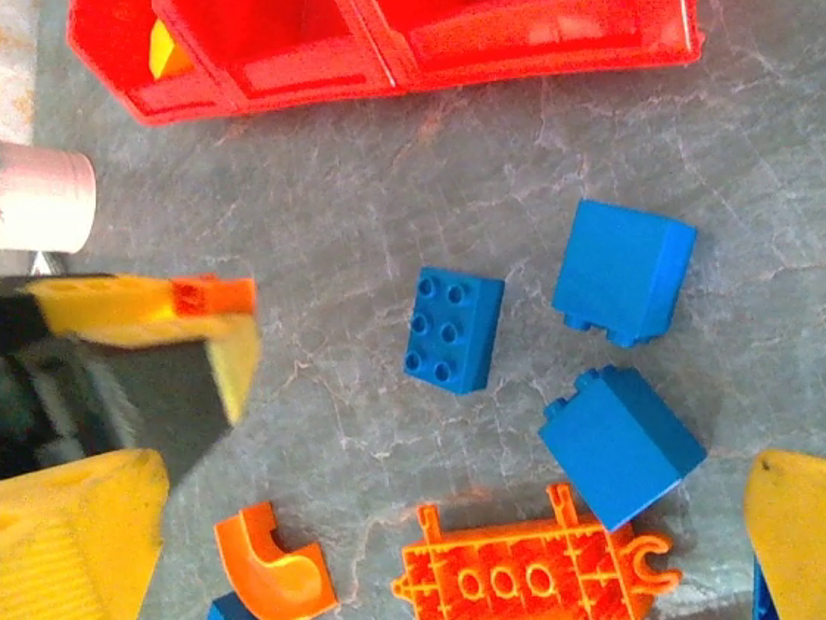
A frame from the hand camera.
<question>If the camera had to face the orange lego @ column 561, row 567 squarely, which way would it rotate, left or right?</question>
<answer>right</answer>
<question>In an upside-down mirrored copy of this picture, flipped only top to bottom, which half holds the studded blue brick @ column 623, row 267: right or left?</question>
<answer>right</answer>
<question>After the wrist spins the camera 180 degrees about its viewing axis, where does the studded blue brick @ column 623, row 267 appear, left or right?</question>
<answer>left</answer>
